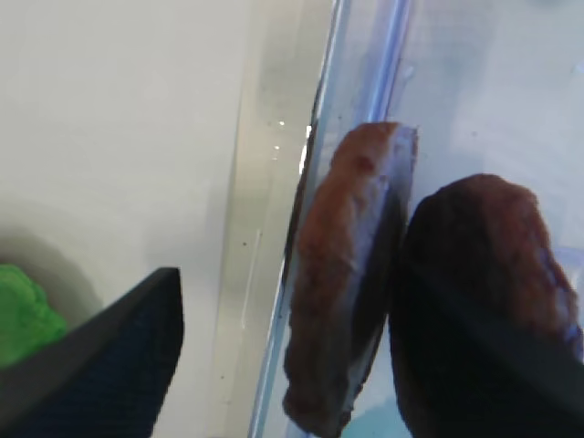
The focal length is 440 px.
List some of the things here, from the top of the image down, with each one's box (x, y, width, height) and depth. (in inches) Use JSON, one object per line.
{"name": "clear plastic container", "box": [249, 0, 335, 438], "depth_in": 6.9}
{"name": "brown sausage-shaped object", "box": [284, 123, 133, 315], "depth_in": 4.0}
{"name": "brown sausage-shaped object", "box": [390, 174, 192, 264], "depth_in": 4.5}
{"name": "green object", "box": [0, 265, 67, 104], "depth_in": 6.4}

